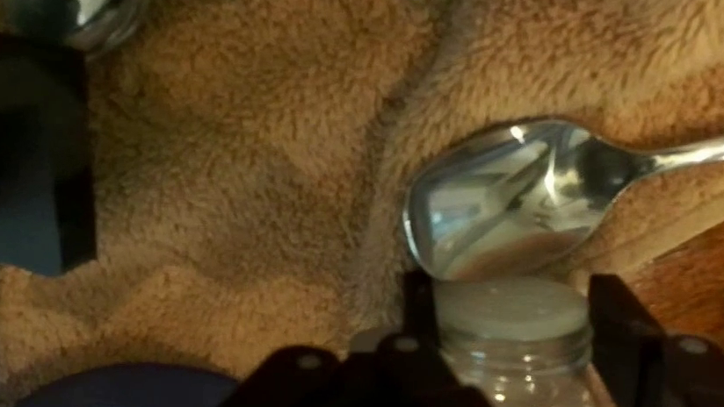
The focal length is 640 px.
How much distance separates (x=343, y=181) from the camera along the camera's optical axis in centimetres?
17.1

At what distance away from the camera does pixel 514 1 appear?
148 mm

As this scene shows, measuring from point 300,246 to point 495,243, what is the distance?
5.3 centimetres

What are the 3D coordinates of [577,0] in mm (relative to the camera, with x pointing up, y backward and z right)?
(44, -142, 47)

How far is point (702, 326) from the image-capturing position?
0.187m

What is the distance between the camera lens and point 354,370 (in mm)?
123

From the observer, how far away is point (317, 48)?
164mm

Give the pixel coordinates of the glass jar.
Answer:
[524,369]

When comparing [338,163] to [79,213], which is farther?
[338,163]

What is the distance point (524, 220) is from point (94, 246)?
97mm

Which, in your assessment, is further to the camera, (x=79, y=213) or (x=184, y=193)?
(x=184, y=193)

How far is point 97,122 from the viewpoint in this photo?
0.541 ft

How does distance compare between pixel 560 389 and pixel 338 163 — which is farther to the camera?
pixel 338 163

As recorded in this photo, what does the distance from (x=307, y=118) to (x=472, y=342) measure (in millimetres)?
69

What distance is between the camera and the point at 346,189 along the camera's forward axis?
17.2 centimetres

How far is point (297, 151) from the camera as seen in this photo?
16.8cm

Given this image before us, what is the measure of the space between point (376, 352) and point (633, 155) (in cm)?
8.4

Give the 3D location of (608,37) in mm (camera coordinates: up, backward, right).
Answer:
(36, -139, 53)
